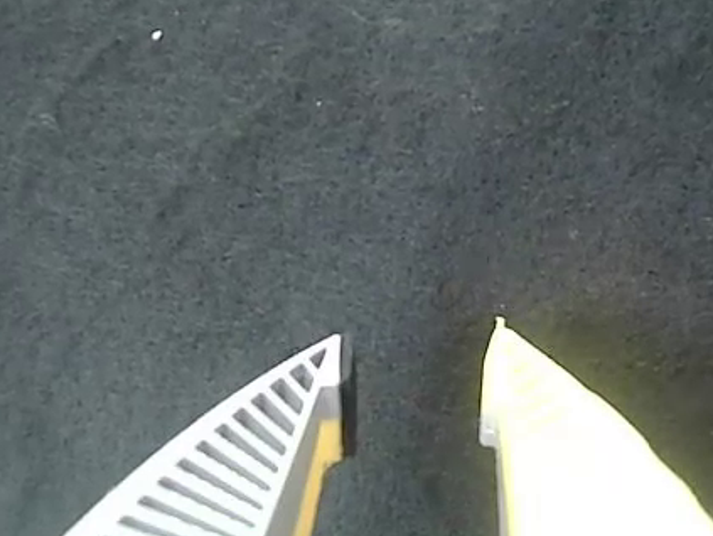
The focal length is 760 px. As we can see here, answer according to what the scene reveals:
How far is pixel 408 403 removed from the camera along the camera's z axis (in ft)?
0.481

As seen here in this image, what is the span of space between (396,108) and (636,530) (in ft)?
0.304

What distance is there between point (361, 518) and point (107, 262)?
0.242ft

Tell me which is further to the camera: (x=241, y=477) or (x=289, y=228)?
(x=289, y=228)

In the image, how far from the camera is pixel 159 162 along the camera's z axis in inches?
6.34

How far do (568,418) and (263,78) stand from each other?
93 mm

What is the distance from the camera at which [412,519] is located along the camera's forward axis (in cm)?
14.6

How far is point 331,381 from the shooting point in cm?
11.8

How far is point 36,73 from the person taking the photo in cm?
16.8

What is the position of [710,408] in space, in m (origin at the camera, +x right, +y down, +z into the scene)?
(0.062, 0.025, 0.134)

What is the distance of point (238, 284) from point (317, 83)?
43 millimetres

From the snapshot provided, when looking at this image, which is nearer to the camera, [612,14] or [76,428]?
[612,14]

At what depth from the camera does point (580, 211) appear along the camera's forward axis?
0.140 meters

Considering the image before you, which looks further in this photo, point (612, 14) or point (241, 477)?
point (612, 14)

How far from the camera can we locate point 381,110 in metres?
0.150

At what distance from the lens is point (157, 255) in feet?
0.526

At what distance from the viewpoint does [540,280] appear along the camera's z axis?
0.464ft

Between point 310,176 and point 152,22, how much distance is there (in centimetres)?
4.9

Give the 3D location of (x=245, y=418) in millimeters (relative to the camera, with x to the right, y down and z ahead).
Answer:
(-16, 21, 111)

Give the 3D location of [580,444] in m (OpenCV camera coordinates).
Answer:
(0.028, 0.022, 0.097)

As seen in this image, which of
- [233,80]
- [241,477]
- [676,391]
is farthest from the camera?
[233,80]

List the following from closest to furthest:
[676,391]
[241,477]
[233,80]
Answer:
[241,477] → [676,391] → [233,80]

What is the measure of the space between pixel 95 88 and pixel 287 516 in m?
0.107
